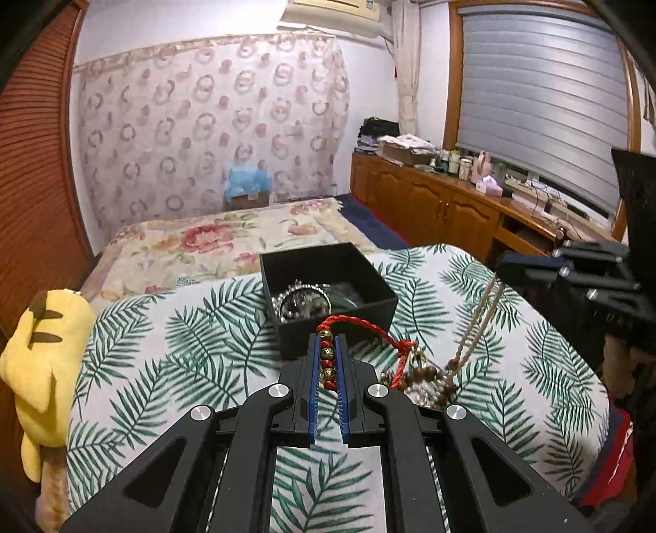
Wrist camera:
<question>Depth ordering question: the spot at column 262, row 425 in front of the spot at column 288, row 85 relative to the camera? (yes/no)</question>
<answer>Yes.</answer>
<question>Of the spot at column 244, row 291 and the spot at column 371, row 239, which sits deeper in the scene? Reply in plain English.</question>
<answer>Probably the spot at column 371, row 239.</answer>
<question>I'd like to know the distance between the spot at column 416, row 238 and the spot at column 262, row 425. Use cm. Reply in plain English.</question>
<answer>Just about 180.7cm.</answer>
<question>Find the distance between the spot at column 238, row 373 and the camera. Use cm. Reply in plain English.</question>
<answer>I'd estimate 23.3cm.</answer>
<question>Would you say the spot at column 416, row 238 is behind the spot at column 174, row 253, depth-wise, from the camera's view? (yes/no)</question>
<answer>Yes.</answer>
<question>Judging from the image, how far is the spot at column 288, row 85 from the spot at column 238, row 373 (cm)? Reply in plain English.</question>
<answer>Somewhere around 215.8cm.</answer>
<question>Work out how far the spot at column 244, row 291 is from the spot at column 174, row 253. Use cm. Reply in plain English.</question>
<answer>Approximately 83.1cm.</answer>
